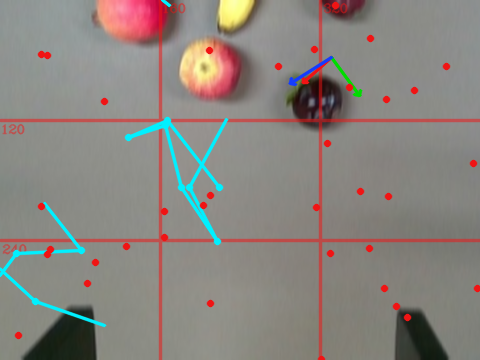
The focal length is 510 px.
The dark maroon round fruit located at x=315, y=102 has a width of 0.06 meters.
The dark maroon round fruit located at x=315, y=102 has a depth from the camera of 0.58 meters.
